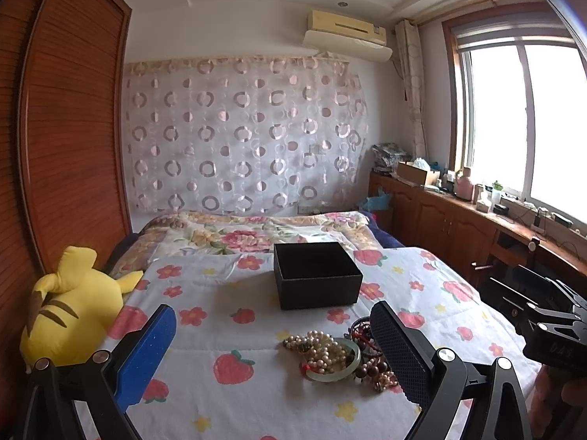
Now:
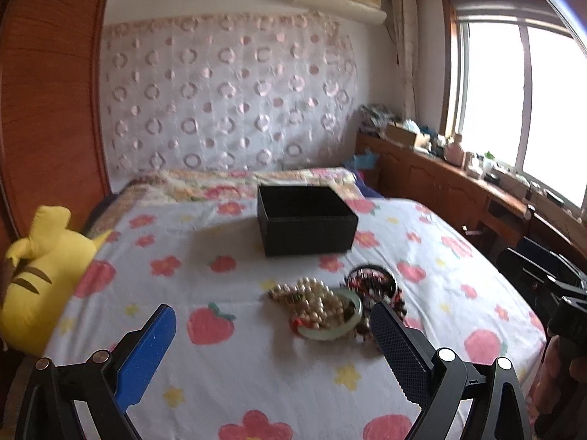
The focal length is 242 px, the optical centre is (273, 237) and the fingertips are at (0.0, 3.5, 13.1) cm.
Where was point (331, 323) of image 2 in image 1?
[334, 368]
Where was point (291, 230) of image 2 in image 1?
[303, 288]
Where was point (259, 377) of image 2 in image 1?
[273, 410]
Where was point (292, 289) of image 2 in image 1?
[302, 340]
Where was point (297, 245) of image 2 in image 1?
[308, 300]
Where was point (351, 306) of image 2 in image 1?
[352, 354]
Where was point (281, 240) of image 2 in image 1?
[294, 296]
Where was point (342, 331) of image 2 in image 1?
[343, 374]
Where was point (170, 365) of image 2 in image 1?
[199, 398]
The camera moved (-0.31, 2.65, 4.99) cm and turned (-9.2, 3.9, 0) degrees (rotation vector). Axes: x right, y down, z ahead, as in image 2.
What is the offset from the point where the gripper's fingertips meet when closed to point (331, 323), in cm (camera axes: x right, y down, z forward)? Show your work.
Match in image 1: (334, 368)
Lens distortion: too large to triangulate
Depth by eye ≈ 22.9 cm
Right of the camera ≈ 5.9 cm
Down from the camera ≈ 8.7 cm
From the fingertips = (right, down, depth) − fingertips = (5.9, 8.7, 22.9) − (0.0, 3.5, 13.1) = (5.9, 5.2, 9.8) cm
Would closing now pinch that exact spot? no
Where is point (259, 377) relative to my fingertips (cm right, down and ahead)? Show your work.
Match in image 1: (273, 410)
Lens distortion: too large to triangulate
Depth by eye ≈ 18.0 cm
Right of the camera ≈ -1.2 cm
Down from the camera ≈ 12.0 cm
From the fingertips = (right, down, depth) − fingertips = (-1.2, 12.0, 18.0) − (0.0, 3.5, 13.1) = (-1.2, 8.5, 4.9) cm
Would closing now pinch that exact spot? no
